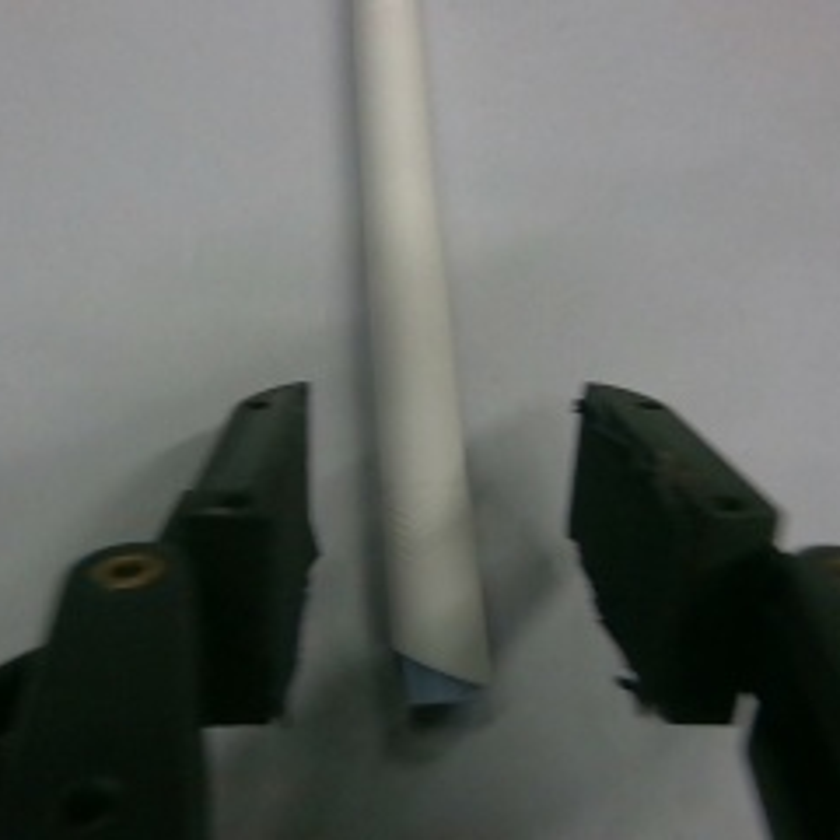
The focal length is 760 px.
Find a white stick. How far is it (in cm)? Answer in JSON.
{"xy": [439, 621], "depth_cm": 10.1}
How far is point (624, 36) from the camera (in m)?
0.15
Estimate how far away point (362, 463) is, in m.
0.12
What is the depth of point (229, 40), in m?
0.15
